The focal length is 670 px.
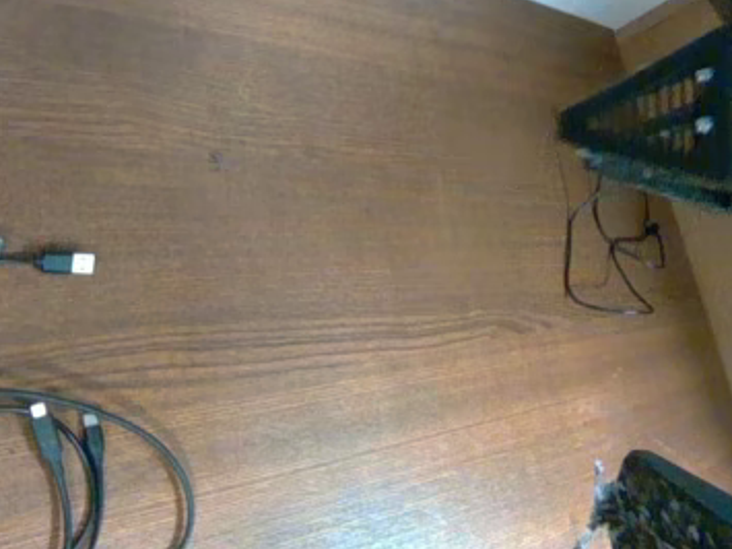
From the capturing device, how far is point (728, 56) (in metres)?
0.295

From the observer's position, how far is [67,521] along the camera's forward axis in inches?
14.21

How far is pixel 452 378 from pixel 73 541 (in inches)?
13.31

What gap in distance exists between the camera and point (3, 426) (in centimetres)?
35.2

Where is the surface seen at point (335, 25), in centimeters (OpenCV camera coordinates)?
(-3.0, -23.3, 61.8)

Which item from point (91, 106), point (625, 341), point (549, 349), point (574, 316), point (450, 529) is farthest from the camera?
point (625, 341)

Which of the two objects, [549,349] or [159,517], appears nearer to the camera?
[159,517]

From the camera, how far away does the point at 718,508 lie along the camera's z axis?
0.080 m

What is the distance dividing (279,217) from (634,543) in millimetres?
440

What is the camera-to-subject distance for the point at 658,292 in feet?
2.929

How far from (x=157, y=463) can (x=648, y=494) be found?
1.191ft

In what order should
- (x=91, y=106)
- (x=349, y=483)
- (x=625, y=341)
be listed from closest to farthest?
(x=91, y=106), (x=349, y=483), (x=625, y=341)

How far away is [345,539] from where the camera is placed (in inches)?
18.94

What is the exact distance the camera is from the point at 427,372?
0.578 metres

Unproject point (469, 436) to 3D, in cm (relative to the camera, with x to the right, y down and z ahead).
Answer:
(8.7, 13.8, 59.1)

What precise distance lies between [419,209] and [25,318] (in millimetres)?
364

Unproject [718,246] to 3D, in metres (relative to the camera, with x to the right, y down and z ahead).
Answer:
(0.477, -0.039, 0.952)

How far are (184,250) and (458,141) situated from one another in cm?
34.9

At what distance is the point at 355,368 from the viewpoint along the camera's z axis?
52.7cm

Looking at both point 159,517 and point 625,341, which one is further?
point 625,341

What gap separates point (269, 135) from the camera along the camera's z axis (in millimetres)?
531

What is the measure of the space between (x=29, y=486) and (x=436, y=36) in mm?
585
